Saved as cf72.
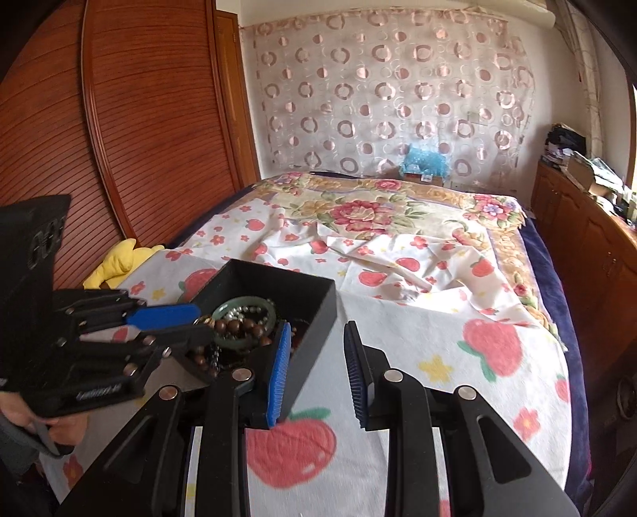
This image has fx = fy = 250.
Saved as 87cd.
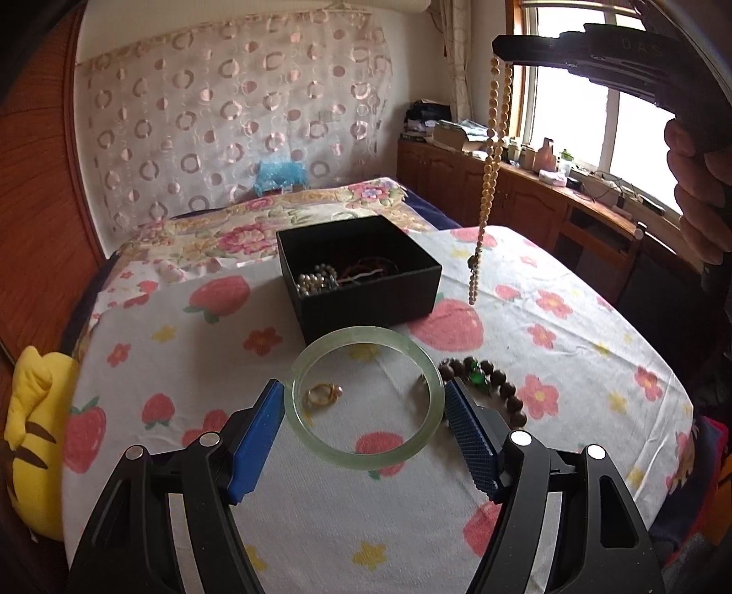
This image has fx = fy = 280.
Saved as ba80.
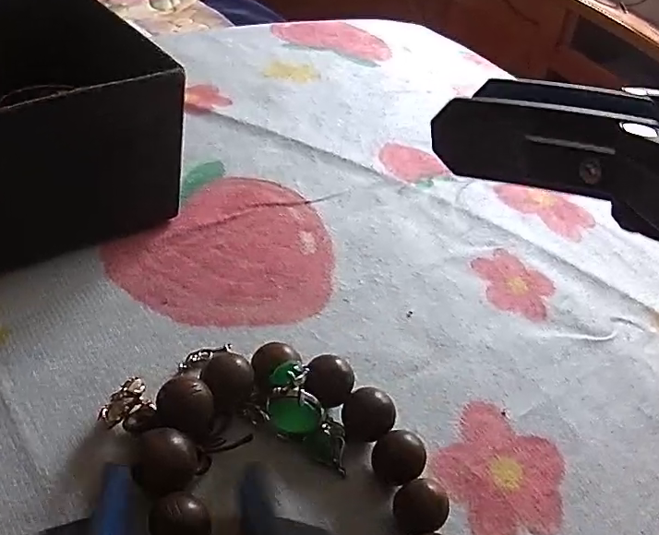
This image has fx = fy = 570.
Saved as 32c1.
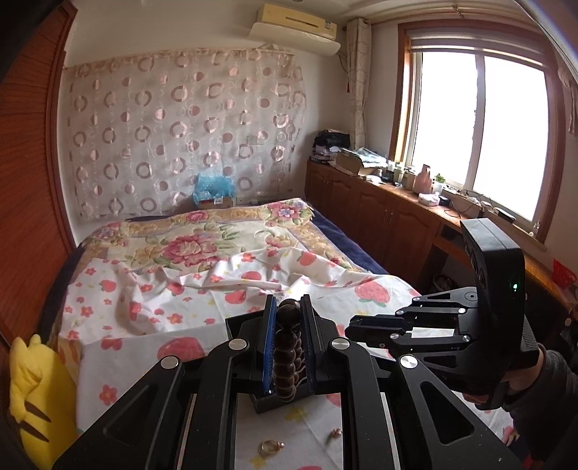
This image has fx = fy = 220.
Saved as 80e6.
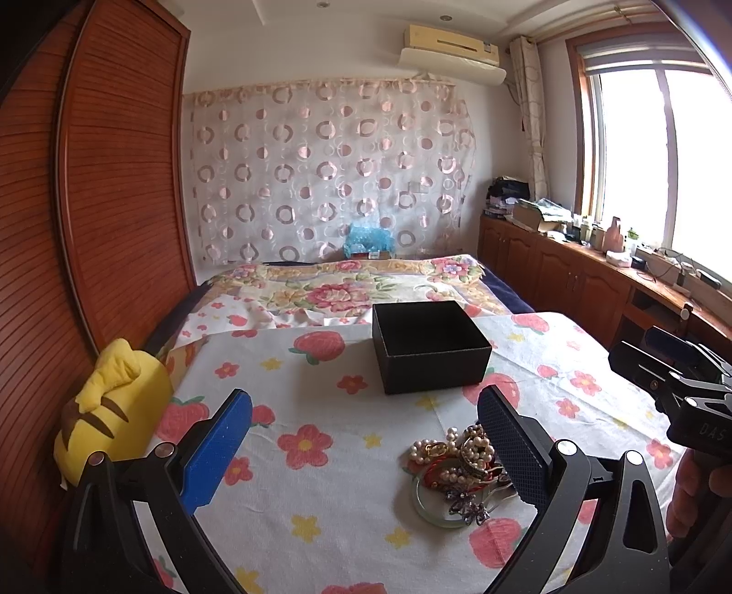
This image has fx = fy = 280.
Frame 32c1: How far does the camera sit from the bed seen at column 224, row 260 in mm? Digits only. 924
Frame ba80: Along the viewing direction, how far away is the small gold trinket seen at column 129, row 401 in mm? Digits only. 130
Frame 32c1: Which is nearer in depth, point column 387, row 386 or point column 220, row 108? point column 387, row 386
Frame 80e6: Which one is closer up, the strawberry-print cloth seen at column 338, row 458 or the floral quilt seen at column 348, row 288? strawberry-print cloth
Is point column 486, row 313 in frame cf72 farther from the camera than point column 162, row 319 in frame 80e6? No.
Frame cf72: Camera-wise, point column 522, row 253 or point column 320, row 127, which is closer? point column 522, row 253
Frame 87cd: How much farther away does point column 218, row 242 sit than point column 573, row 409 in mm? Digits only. 806
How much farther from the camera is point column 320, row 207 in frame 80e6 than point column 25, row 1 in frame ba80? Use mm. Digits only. 1816
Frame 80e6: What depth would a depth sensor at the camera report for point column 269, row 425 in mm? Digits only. 274
